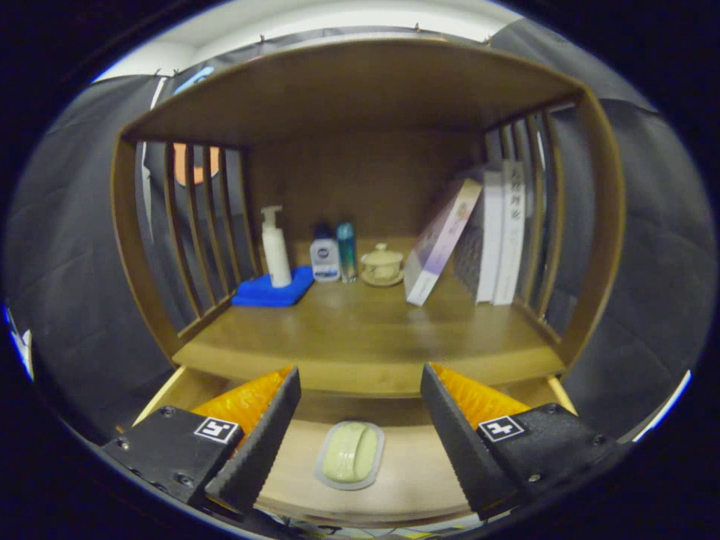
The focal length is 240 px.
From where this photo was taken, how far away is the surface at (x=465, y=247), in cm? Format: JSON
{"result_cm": 42.5}
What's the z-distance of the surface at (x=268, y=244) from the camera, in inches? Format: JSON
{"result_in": 18.0}
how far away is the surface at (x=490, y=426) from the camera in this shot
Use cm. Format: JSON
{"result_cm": 6.2}
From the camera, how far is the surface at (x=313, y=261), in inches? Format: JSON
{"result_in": 20.1}
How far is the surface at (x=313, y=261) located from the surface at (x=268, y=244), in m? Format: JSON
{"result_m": 0.108}
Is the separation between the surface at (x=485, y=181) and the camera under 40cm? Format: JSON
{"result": true}
